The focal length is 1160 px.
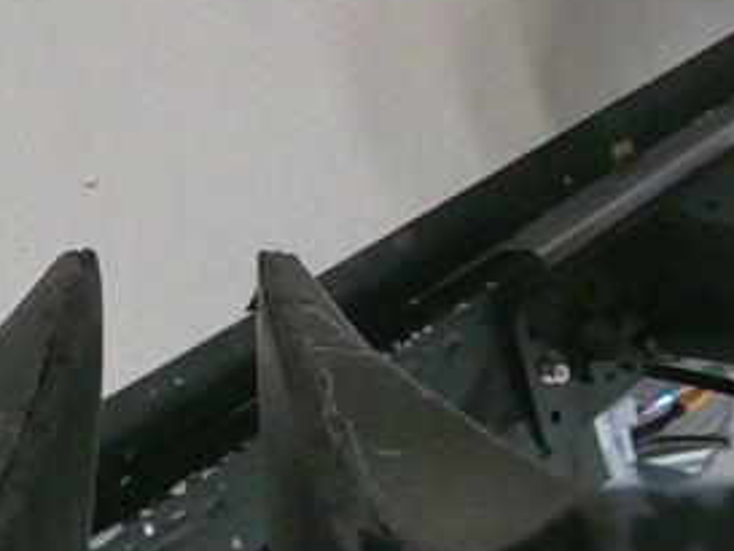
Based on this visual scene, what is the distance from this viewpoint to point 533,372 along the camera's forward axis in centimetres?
52.0

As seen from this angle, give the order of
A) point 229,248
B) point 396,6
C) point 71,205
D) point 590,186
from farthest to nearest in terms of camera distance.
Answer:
point 590,186
point 396,6
point 229,248
point 71,205

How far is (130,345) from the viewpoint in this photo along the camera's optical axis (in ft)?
1.294

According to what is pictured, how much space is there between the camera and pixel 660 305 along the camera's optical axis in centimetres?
53.6

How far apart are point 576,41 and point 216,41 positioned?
0.200m

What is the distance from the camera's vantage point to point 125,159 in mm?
384

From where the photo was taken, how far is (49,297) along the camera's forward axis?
12.1cm

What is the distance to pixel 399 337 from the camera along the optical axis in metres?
0.476

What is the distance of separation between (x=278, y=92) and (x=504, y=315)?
0.148 meters

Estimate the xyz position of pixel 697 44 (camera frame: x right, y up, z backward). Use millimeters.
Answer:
(163, 118, -601)

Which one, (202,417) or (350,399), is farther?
(202,417)

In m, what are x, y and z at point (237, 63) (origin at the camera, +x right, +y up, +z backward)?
(-0.047, 0.077, -0.412)

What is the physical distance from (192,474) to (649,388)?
0.261 m

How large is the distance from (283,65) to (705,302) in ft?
0.700

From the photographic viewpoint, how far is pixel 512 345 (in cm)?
51.2

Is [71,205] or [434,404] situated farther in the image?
[71,205]

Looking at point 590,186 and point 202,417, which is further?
point 590,186

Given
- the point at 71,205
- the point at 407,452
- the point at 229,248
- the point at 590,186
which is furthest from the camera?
the point at 590,186

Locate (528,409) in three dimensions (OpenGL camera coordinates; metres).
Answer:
(0.067, -0.057, -0.527)

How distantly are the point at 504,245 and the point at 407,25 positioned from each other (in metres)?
0.112

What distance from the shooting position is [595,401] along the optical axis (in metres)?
0.550

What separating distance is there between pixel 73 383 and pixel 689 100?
0.550 metres

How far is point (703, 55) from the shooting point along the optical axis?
61.1cm
